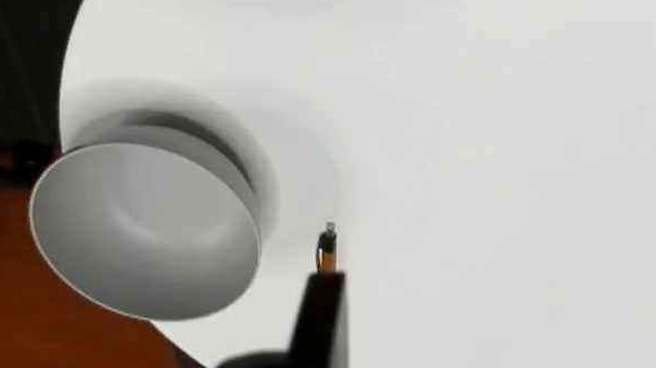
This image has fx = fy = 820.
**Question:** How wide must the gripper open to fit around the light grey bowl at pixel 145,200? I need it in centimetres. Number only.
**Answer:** 16.6

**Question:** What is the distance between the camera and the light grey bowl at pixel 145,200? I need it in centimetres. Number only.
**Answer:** 66.0

